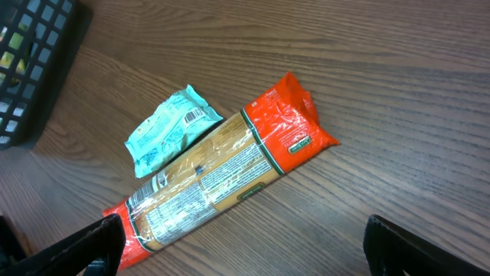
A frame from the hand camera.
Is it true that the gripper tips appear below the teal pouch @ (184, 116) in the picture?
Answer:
Yes.
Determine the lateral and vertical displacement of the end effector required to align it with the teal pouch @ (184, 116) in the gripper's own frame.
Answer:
Move the gripper 7.5 cm left and 3.5 cm down.
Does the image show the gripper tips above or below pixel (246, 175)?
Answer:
The gripper tips appear below pixel (246, 175) in the image.
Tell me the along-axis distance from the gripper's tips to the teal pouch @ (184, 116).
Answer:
I'd say 22.5 cm.
